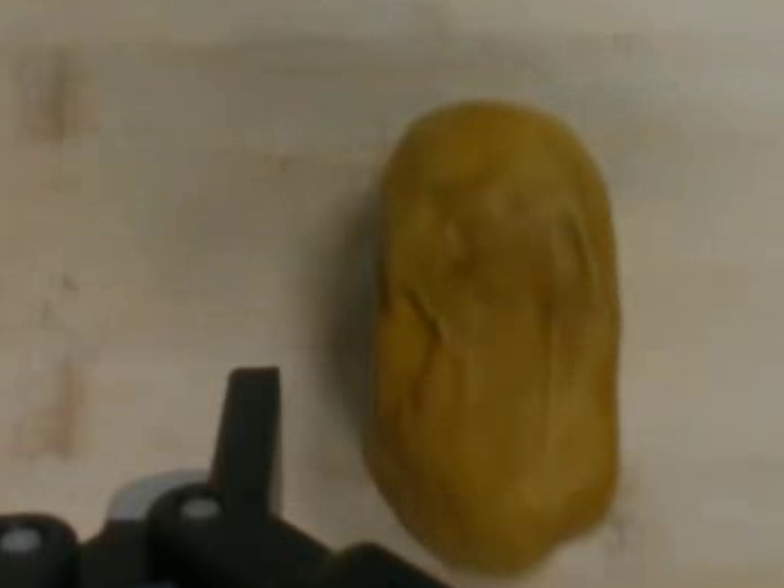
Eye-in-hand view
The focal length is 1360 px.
<question>What would you say the width of the yellow-brown potato at (499, 325) is, in centimeters?</question>
<answer>4.6 cm.</answer>
<question>depth from camera for the yellow-brown potato at (499, 325)
Answer in centimeters.</question>
<answer>25.4 cm.</answer>
<question>I need the length of the yellow-brown potato at (499, 325). Answer in centimeters.</question>
<answer>9.2 cm.</answer>
